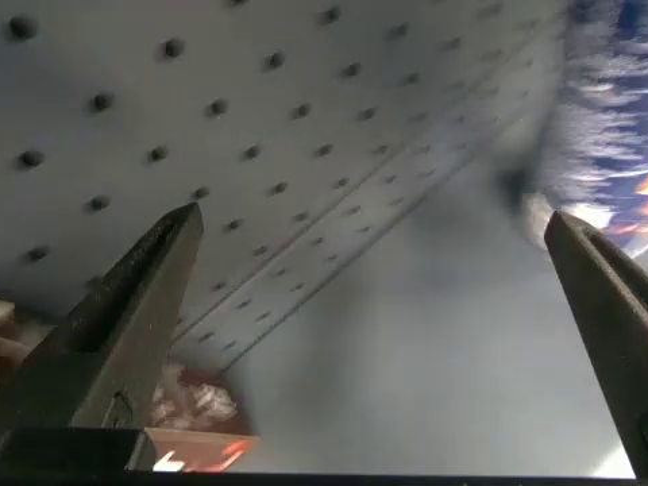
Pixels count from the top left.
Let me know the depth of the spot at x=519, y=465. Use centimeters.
19.1 centimeters
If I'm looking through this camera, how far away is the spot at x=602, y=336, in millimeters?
95 millimeters
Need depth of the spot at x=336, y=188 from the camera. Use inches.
8.2 inches
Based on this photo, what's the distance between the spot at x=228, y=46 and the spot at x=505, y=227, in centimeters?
17.8 centimeters
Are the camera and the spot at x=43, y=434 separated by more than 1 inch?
Yep
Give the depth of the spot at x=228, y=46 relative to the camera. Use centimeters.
13.2 centimeters
